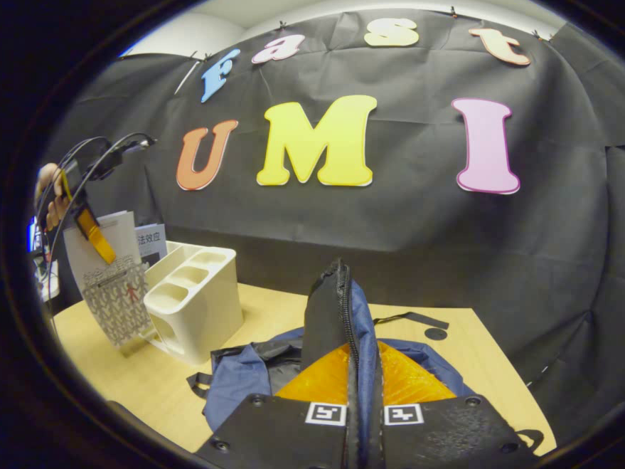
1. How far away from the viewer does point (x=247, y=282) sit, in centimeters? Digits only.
76.7
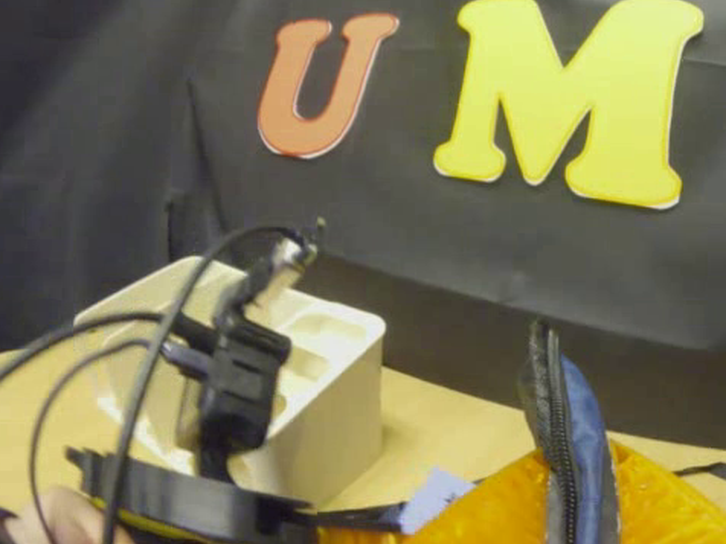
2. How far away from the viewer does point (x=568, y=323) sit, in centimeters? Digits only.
58.4
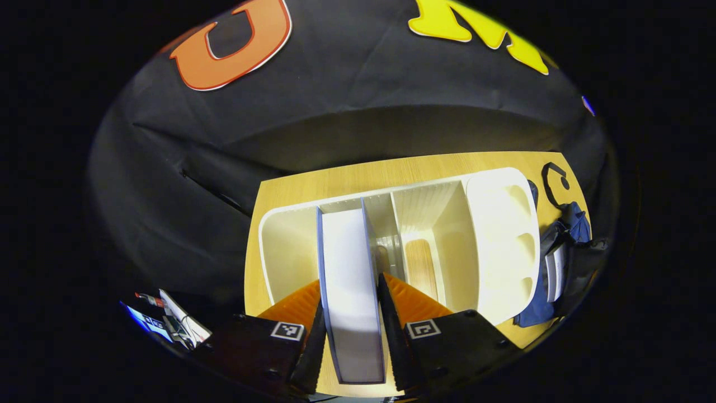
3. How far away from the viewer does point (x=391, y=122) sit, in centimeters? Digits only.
29.1
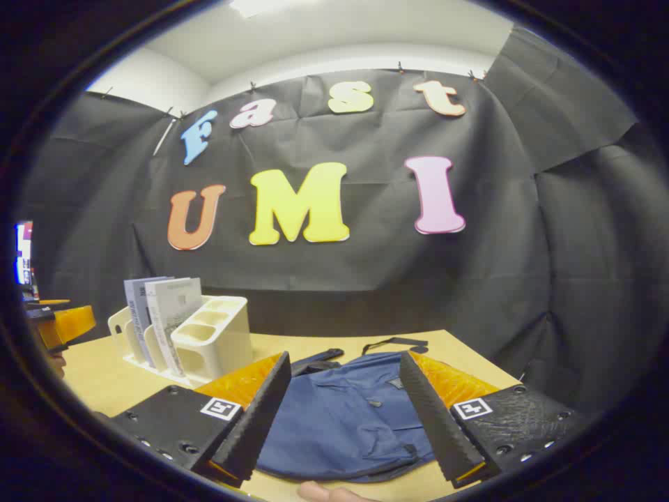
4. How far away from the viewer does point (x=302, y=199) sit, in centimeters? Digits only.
74.3
